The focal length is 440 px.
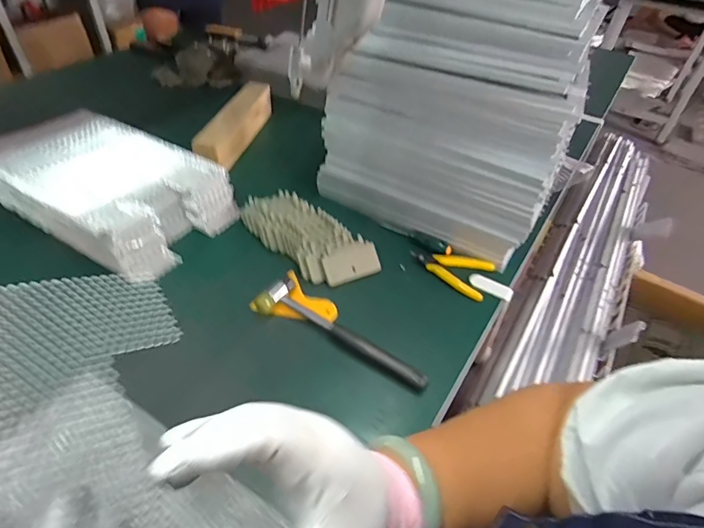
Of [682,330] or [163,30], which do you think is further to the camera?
[163,30]

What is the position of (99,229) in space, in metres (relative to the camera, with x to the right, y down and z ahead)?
(-0.319, -0.044, 0.557)

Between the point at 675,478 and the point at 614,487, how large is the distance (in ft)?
0.12

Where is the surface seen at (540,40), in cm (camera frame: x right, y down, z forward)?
(21.6, -25.6, 50.4)

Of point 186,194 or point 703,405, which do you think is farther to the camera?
point 186,194

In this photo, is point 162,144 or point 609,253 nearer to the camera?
point 162,144

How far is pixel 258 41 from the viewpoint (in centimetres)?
125.7

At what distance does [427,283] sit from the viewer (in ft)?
2.12

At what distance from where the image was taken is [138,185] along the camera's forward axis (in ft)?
2.08

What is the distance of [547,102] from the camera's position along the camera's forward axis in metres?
0.52

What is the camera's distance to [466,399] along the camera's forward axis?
68.0cm

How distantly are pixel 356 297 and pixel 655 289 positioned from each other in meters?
0.74

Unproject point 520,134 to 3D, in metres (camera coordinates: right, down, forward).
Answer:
(0.210, -0.162, 0.551)

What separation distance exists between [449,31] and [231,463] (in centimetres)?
54.9

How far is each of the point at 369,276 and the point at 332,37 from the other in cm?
35.5

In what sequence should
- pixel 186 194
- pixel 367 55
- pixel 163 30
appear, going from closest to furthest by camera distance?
1. pixel 367 55
2. pixel 186 194
3. pixel 163 30

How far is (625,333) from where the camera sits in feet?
2.46

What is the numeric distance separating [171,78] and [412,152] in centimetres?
72.9

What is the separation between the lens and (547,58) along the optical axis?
506mm

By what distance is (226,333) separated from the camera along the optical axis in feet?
1.88

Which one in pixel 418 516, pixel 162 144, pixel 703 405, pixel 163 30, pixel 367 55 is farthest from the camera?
pixel 163 30

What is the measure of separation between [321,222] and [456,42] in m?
0.30

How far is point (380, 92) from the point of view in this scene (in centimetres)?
61.0
